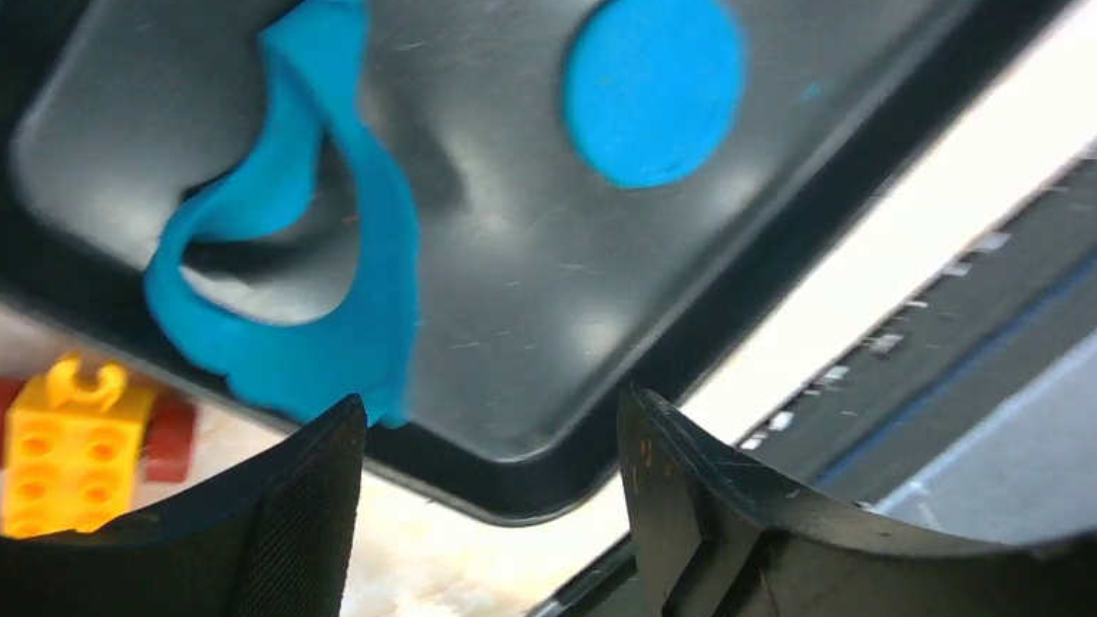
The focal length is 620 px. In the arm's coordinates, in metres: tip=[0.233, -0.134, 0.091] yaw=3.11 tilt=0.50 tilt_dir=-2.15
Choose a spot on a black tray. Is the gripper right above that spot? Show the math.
Black tray: at (82, 111)
Spot straight below the gripper: (439, 288)
Error right in the picture ≈ -0.095 m
Error up in the picture ≈ 0.062 m
Picture right, in the arm's axes = (cos(yaw), sin(yaw)) = (cos(3.11), sin(3.11)) = (-1.000, 0.032)
Picture up, in the arm's axes = (-sin(yaw), cos(yaw)) = (-0.032, -1.000)
Move = error right × picture right + error up × picture up = -0.095 × (-1.000, 0.032) + 0.062 × (-0.032, -1.000) = (0.093, -0.065) m
Goal = tip + move = (0.233, -0.134) + (0.093, -0.065) = (0.326, -0.199) m
Distance to move = √(0.093² + (-0.065)²) = 0.113 m
Lined up (within 0.02 m)? 0.113 ≥ 0.02, so no
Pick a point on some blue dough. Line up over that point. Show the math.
Blue dough: at (653, 95)
Spot straight below the gripper: (439, 288)
Error right in the picture ≈ 0.071 m
Error up in the picture ≈ 0.062 m
Picture right, in the arm's axes = (cos(yaw), sin(yaw)) = (cos(3.11), sin(3.11)) = (-1.000, 0.032)
Picture up, in the arm's axes = (-sin(yaw), cos(yaw)) = (-0.032, -1.000)
Move = error right × picture right + error up × picture up = 0.071 × (-1.000, 0.032) + 0.062 × (-0.032, -1.000) = (-0.073, -0.060) m
Goal = tip + move = (0.233, -0.134) + (-0.073, -0.060) = (0.160, -0.194) m
Distance to move = √((-0.073)² + (-0.060)²) = 0.094 m
Lined up before moving (within 0.02 m)? 0.094 ≥ 0.02, so no
